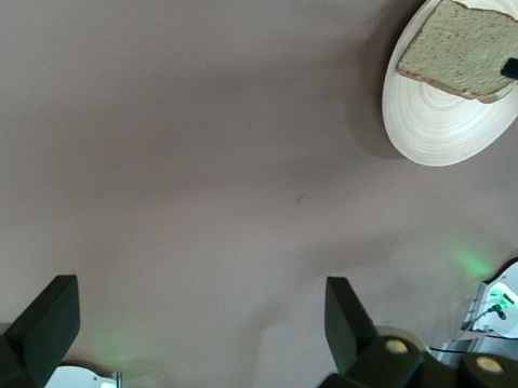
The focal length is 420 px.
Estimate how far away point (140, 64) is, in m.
0.486
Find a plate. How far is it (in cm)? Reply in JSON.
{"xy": [437, 128], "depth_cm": 67.8}
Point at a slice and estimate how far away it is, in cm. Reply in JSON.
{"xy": [459, 52], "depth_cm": 56.9}
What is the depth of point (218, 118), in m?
0.554
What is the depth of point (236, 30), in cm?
51.1
